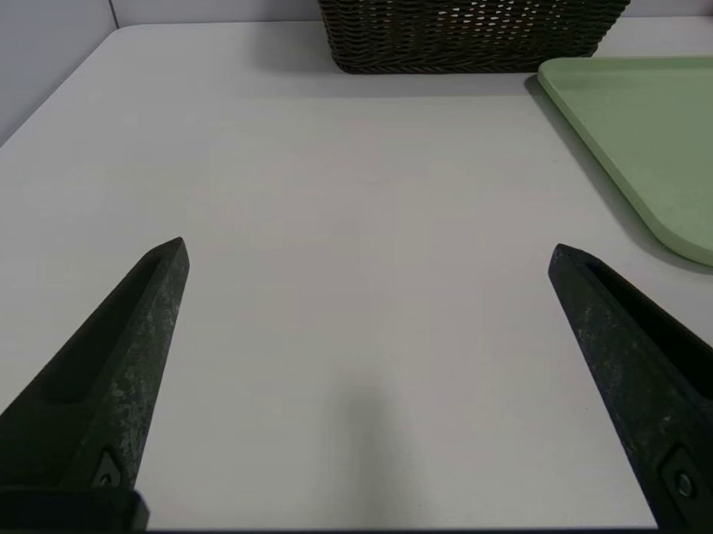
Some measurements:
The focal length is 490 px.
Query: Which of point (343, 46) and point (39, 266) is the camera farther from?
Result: point (343, 46)
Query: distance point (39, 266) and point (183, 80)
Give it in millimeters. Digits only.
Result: 253
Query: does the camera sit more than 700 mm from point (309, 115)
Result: No.
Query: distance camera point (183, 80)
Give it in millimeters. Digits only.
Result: 442
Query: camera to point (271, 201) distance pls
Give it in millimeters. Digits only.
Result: 302
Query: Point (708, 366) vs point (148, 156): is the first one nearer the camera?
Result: Yes.
